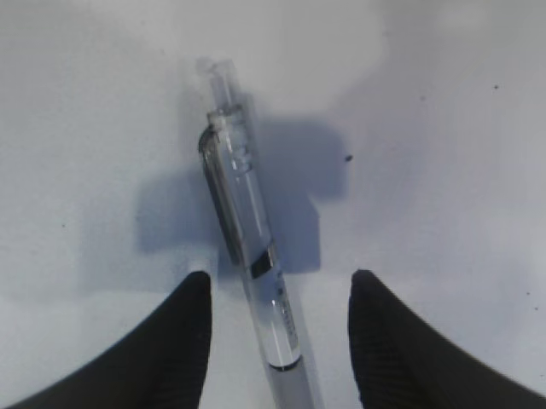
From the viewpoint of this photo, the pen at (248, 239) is 0.125 meters away.
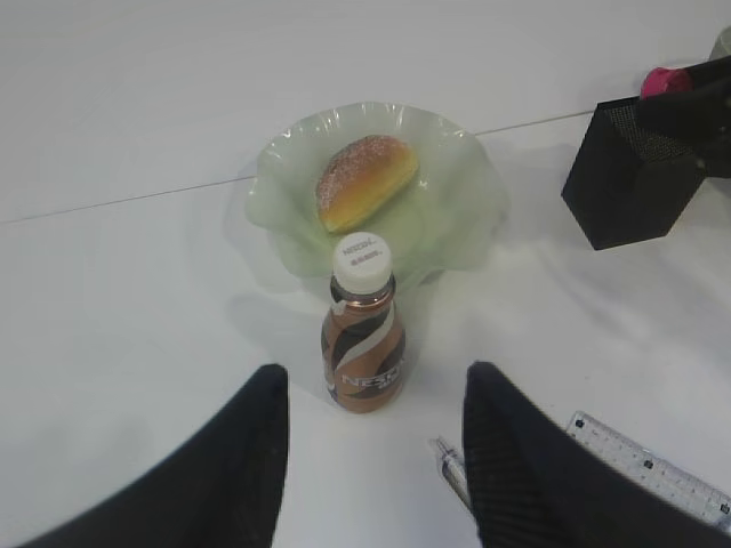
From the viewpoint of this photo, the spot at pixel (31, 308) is 0.469 meters away.
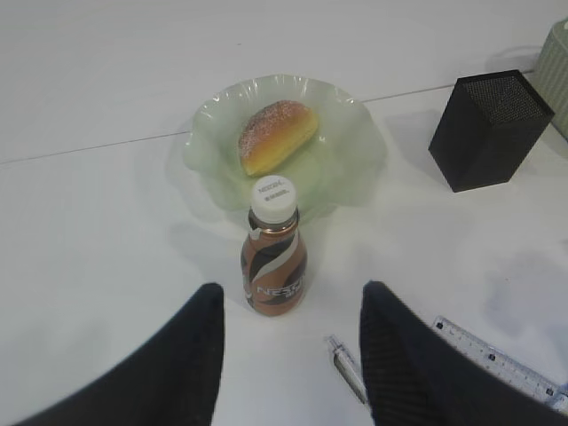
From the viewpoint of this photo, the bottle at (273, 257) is 0.334 meters away.
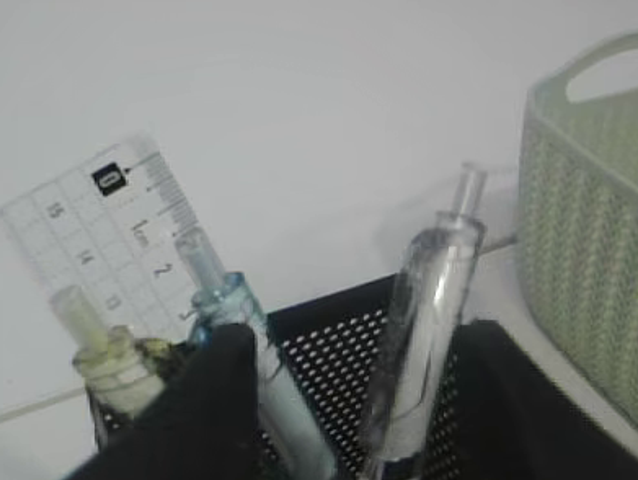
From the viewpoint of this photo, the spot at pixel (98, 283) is 0.146 meters away.
